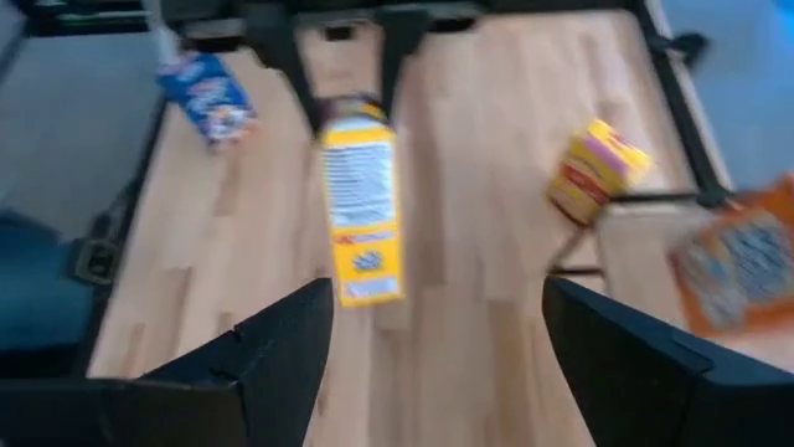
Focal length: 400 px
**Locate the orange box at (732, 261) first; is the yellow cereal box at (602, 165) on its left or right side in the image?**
left

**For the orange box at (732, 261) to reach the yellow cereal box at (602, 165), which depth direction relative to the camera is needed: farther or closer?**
farther

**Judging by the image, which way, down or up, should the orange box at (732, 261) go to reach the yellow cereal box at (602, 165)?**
up

